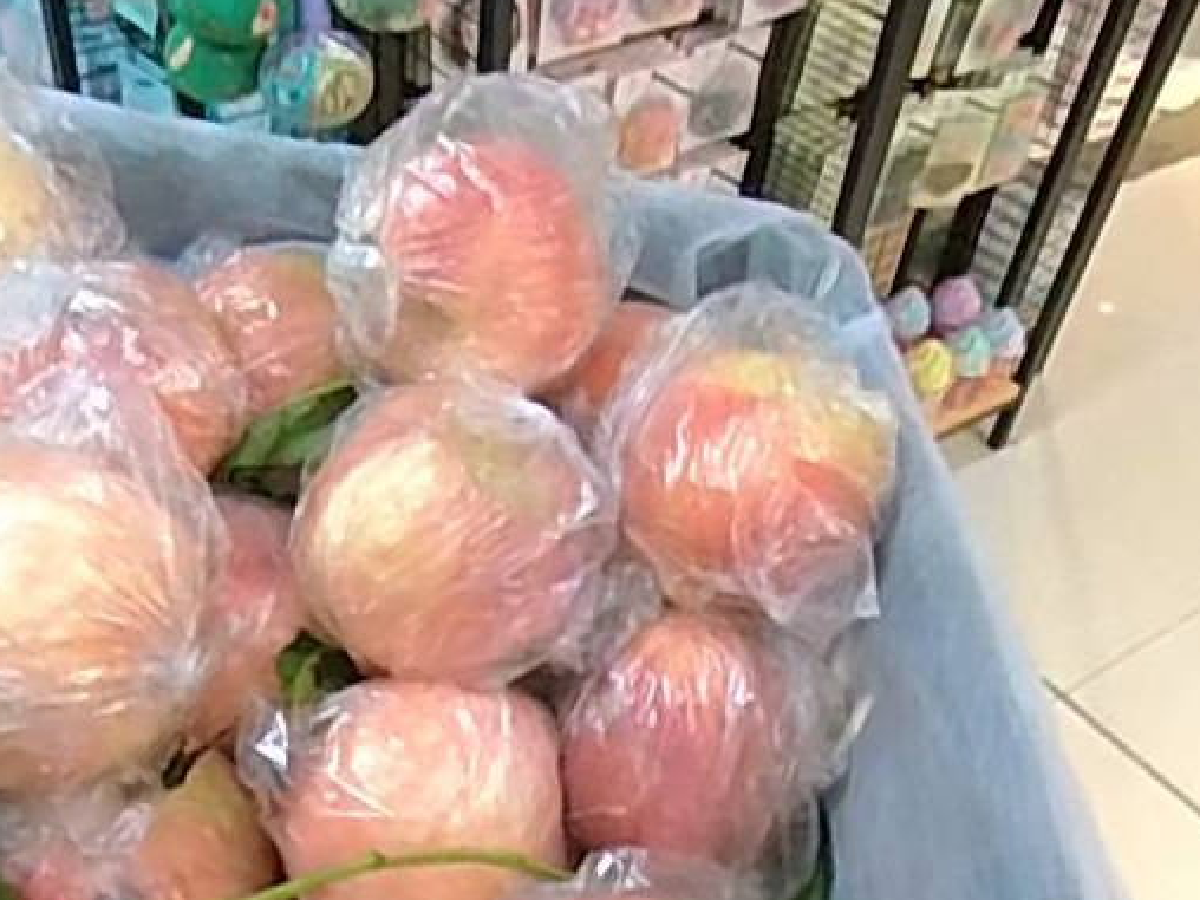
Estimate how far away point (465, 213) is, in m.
0.366
